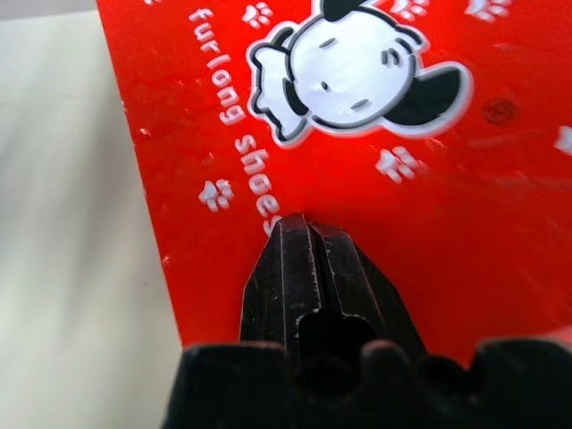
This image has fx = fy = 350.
[request] Is it pixel (392,289) or pixel (525,172) that's closer to the camera?
[reply] pixel (392,289)
[request] Is it pixel (357,120) or pixel (535,173) that's closer to the camera?
[reply] pixel (535,173)
[request] Is it pixel (459,126) or pixel (259,28) that's closer to the camera?
[reply] pixel (459,126)
[request] How far away does pixel (518,238) sit from the point where this was shot? In centimeters, please. Leave out the unit.
[reply] 9
[request] Length of the straight line joining pixel (518,238) and pixel (392,289)? In centimeters, please. Leave out the unit.
[reply] 5
